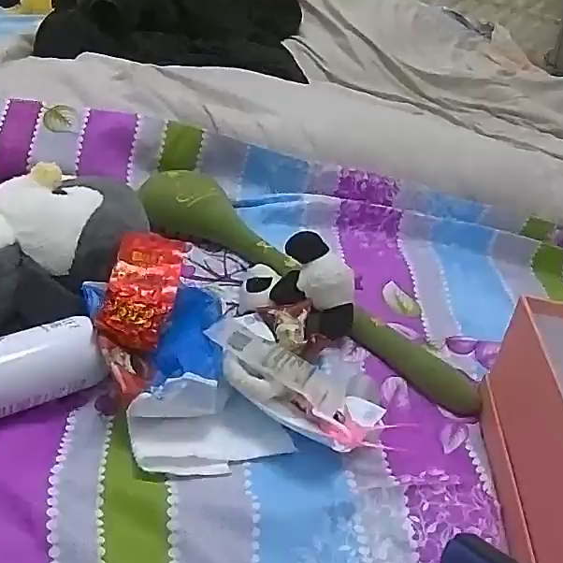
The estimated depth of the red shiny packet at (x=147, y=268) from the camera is fifty-eight centimetres.
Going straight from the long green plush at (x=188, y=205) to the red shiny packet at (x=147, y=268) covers twenty-one centimetres.
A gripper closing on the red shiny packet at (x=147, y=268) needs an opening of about six centimetres.
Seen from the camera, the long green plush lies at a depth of seventy-six centimetres.
